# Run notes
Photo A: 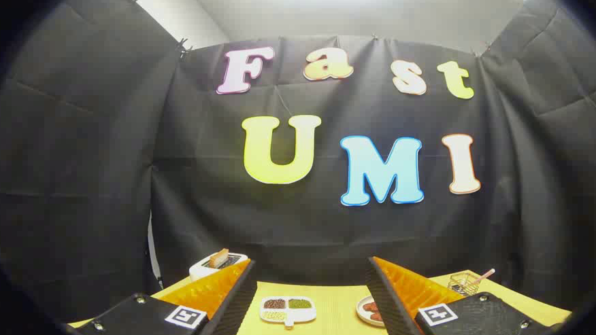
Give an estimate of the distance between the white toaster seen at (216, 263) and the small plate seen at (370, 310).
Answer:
0.44 metres.
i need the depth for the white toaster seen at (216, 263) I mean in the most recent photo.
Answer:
0.51 metres.
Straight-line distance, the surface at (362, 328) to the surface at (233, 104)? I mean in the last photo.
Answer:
1.00 metres.
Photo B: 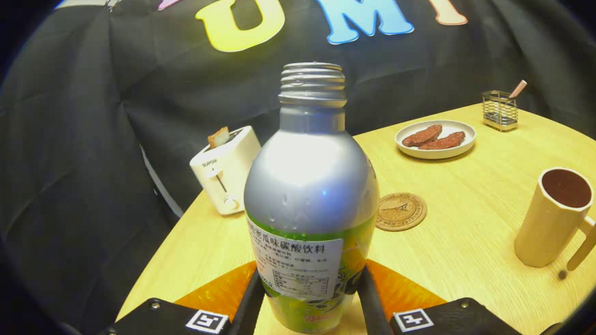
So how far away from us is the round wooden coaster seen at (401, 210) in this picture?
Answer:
0.31 metres.
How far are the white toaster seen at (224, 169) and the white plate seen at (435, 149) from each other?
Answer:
0.42 metres.
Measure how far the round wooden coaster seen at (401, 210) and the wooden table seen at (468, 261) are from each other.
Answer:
0.14 metres.
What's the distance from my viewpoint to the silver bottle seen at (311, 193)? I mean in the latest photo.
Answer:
0.08 metres.
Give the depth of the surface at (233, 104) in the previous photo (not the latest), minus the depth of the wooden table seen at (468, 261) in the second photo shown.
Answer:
0.71 metres.
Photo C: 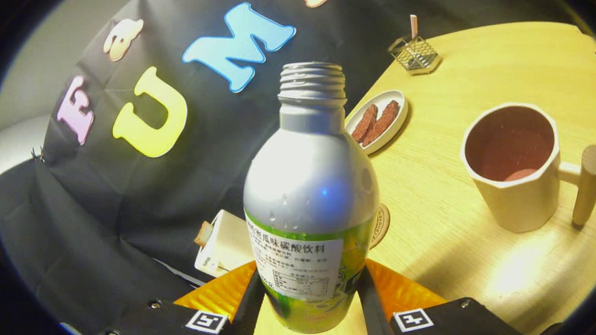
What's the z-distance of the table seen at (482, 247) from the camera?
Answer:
0.16 metres.
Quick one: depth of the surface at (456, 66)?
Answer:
0.38 metres.
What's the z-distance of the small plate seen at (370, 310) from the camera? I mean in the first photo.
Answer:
0.45 metres.
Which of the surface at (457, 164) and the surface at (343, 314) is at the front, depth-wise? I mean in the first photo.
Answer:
The surface at (343, 314).
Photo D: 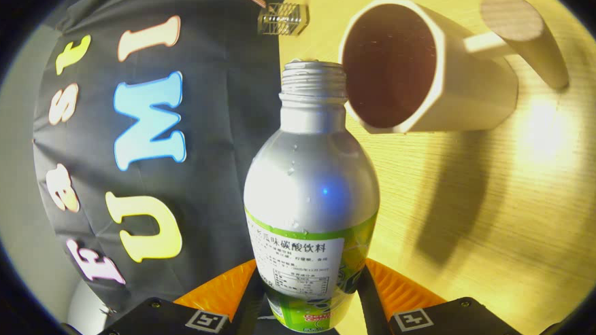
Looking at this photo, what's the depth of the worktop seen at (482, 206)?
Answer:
0.15 metres.
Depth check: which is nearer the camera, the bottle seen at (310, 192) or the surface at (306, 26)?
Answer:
The bottle seen at (310, 192).
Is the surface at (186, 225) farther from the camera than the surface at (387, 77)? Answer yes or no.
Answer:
Yes.
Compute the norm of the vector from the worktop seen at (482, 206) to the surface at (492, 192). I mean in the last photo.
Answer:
0.02 metres.
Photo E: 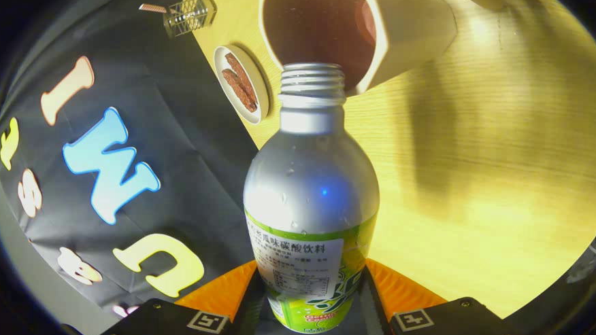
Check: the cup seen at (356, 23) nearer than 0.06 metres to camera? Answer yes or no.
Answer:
No.
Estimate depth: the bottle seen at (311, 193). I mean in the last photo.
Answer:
0.08 metres.
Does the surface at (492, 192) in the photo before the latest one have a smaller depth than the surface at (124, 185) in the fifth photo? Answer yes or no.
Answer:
Yes.
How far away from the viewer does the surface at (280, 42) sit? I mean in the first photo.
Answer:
0.98 metres.
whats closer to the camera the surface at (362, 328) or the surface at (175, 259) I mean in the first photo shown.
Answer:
The surface at (362, 328).
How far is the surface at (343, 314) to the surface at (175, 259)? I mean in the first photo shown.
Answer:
0.71 metres.
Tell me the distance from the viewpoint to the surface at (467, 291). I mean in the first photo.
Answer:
0.41 metres.
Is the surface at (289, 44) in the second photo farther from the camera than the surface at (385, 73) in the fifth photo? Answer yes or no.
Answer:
Yes.
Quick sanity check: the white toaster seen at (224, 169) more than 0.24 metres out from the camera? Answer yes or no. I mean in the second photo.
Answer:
Yes.
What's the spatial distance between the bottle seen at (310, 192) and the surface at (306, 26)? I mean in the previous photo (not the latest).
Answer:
0.54 metres.
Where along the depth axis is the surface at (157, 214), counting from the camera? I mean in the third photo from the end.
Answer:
0.71 metres.
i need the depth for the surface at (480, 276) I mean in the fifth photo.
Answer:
0.21 metres.
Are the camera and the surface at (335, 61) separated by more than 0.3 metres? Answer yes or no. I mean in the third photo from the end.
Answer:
Yes.
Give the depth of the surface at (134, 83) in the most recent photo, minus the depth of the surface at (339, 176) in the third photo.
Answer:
0.46 metres.
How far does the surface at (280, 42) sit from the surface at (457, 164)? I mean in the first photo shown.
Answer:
1.07 metres.
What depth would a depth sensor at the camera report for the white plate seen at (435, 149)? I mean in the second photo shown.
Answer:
0.39 metres.
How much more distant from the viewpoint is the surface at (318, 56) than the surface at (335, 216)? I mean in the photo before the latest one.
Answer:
0.34 metres.
